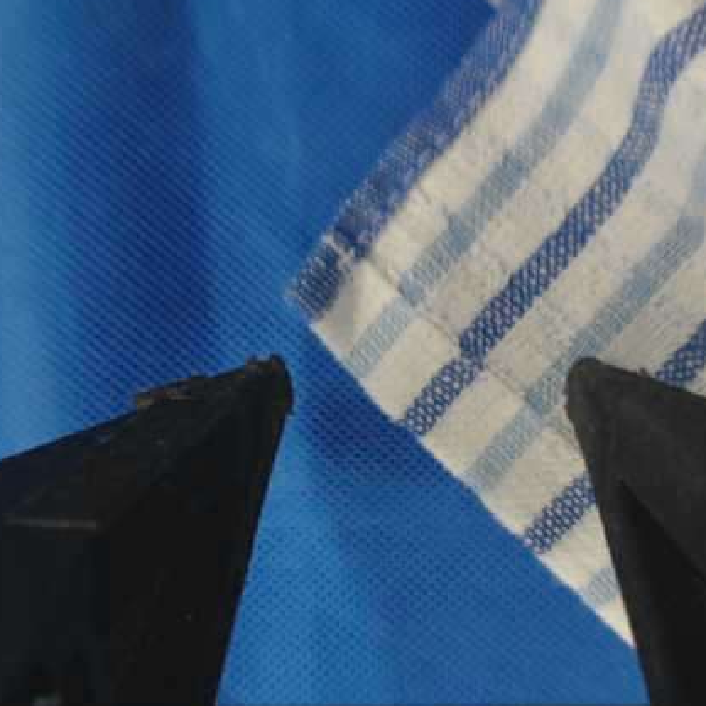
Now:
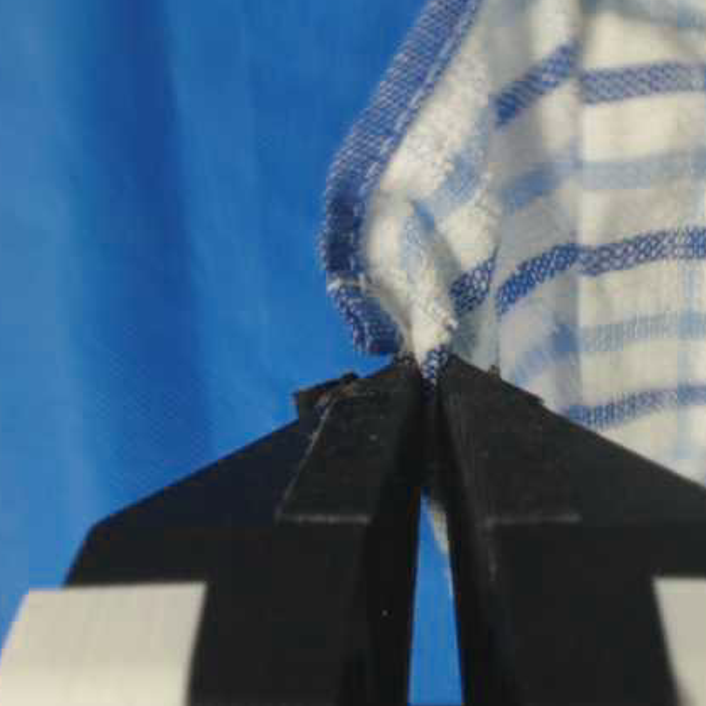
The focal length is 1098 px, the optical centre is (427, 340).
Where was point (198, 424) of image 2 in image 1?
[210, 302]
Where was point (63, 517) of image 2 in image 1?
[20, 421]
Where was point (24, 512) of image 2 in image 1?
out of view
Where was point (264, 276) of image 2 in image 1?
[310, 97]
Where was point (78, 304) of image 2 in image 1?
[44, 124]
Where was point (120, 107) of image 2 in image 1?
out of view
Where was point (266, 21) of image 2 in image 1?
out of view
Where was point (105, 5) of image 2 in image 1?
out of view
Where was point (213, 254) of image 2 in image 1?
[239, 61]
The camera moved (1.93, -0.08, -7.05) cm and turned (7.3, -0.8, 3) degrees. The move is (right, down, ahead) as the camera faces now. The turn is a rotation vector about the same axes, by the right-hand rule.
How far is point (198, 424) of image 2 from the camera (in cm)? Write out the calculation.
Match in image 1: (210, 302)
Lens distortion: small
With the camera's turn undone = (210, 302) rotated by (-7.3, 0.8, -3) degrees = (227, 453)
Disparity in x = 227 − 198 = 29 px
Pixels from centre = 227 − 427 = -200 px
Depth = (focal length × move right − pixels from centre × move ahead) ÷ disparity = (1098 × 1.93 − (-200) × (-7.05)) ÷ 29 = (2119.14 − 1410) ÷ 29 = 709.14 ÷ 29 = 24.5 cm
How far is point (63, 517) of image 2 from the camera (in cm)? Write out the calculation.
Match in image 1: (20, 421)
Lens distortion: small
With the camera's turn undone = (20, 421) rotated by (-7.3, 0.8, -3) degrees = (38, 584)
Disparity in y = 584 − 517 = 67 px
Pixels from centre = 584 − 340 = 244 px
Depth = (focal length × move down − pixels from centre × move ahead) ÷ disparity = (1098 × (-0.08) − 244 × (-7.05)) ÷ 67 = (-87.84 − (-1720.2)) ÷ 67 = 1632.36 ÷ 67 = 24.4 cm
